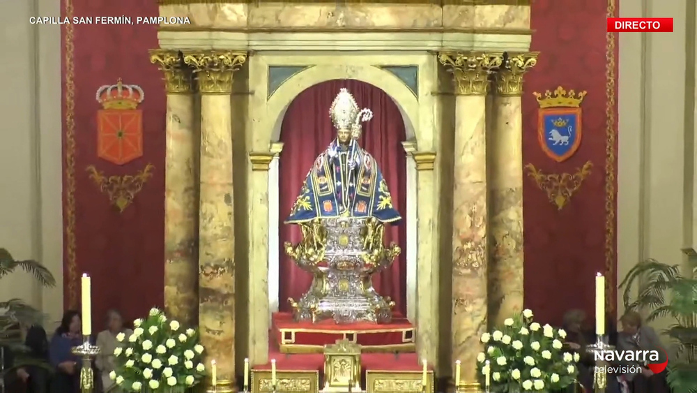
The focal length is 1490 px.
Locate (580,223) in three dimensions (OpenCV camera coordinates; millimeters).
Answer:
(2468, 289, 15875)

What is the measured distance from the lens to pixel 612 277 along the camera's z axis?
15.8m

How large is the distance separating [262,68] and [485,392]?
11.5 feet

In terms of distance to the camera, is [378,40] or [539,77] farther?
[539,77]

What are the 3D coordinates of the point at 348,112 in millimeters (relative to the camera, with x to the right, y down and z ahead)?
(3, -775, 13852)

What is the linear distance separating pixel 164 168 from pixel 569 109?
4.30 meters

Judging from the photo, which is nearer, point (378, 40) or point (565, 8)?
point (378, 40)

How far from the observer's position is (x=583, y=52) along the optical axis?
15727 mm

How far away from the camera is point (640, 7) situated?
15711 millimetres

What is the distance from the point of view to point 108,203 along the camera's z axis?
15703mm

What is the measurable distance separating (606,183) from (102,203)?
533cm

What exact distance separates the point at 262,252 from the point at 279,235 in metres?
1.01

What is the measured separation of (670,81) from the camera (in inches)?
615

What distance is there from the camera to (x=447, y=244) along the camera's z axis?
44.7 ft

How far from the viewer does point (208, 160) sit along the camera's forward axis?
1325 centimetres

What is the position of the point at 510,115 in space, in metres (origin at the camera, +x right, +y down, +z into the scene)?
(1.46, -0.73, 13.47)

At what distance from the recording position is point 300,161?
1459 centimetres

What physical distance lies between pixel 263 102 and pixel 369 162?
1.24 metres

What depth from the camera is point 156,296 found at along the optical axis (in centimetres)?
1577

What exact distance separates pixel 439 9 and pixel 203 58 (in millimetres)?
2144
